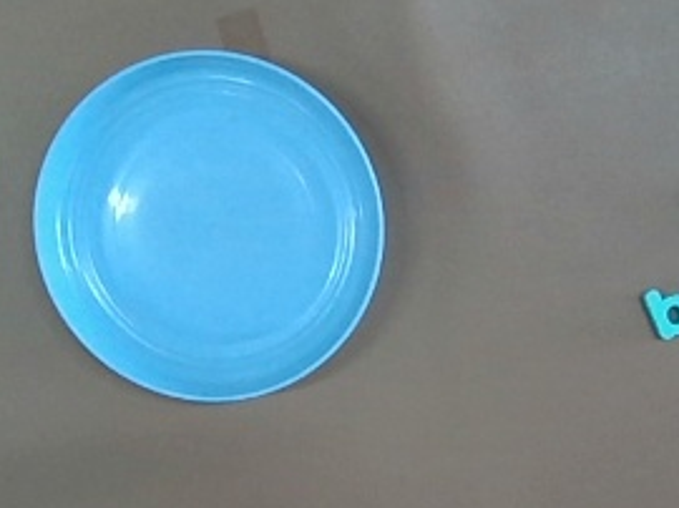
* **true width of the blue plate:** 19.7 cm
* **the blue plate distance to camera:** 56.9 cm
